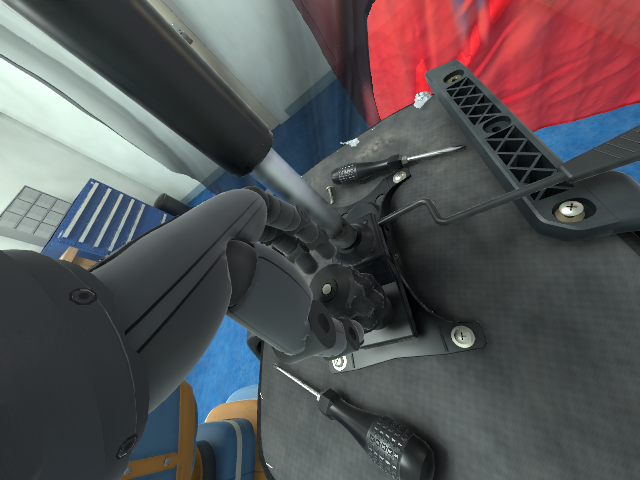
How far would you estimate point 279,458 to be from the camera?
0.865ft

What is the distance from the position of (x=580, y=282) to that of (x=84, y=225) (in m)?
2.760

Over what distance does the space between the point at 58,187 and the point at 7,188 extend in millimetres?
314

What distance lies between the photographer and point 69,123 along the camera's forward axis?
2319 mm

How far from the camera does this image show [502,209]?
232 millimetres

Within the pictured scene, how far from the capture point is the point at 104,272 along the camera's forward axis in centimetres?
6.0

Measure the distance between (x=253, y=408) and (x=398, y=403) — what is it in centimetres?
50.8

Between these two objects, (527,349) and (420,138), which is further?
(420,138)

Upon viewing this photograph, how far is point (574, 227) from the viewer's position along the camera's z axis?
0.176 metres

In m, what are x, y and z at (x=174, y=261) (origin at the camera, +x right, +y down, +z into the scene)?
(-0.039, 0.006, 0.064)

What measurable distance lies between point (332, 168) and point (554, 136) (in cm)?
107.0

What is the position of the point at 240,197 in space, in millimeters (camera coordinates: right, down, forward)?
(-36, -19, 110)

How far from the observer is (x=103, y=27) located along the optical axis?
0.100 m

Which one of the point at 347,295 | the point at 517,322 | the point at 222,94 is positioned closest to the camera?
the point at 222,94

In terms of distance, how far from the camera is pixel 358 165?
0.343 meters

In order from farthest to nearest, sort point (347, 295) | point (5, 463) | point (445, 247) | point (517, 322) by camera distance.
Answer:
point (445, 247)
point (517, 322)
point (347, 295)
point (5, 463)

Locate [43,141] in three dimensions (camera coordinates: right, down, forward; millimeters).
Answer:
(-2697, -961, 2350)

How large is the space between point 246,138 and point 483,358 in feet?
0.795

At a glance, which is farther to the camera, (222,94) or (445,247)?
(445,247)

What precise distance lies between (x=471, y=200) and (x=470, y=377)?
0.168 meters

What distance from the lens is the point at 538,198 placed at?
0.197 m

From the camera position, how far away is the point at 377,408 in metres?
0.227

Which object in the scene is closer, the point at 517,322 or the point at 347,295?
the point at 347,295
